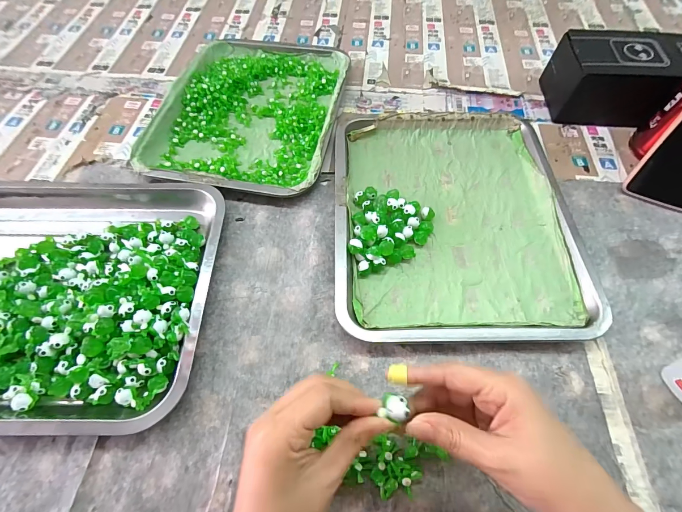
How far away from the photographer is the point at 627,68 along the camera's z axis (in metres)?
0.408

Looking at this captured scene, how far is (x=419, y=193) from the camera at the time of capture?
0.406 meters

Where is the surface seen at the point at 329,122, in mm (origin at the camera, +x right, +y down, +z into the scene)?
(-15, -177, 434)

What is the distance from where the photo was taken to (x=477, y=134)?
1.468ft

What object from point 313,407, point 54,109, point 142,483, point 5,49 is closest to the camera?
point 313,407

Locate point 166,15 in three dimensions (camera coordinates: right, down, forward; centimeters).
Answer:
(-32.5, -44.7, 61.2)

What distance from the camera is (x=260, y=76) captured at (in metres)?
0.510

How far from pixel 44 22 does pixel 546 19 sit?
91.0 centimetres

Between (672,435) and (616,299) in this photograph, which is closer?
(672,435)

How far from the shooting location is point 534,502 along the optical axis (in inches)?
6.76

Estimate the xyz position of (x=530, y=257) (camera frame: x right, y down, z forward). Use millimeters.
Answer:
(208, 1, 357)

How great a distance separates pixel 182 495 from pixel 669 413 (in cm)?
41.6

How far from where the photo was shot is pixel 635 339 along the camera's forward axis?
1.028 feet

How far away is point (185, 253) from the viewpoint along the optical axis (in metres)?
0.352

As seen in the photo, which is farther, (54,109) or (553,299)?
(54,109)

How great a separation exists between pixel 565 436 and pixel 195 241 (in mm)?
356

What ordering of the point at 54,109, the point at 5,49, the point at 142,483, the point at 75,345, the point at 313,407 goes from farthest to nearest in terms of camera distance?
the point at 5,49 → the point at 54,109 → the point at 75,345 → the point at 142,483 → the point at 313,407

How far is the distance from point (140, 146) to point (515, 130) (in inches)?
19.51

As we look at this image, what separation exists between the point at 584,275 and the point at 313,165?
12.55 inches

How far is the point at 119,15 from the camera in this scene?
613 millimetres

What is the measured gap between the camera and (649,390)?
290 mm

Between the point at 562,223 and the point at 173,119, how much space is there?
0.513m
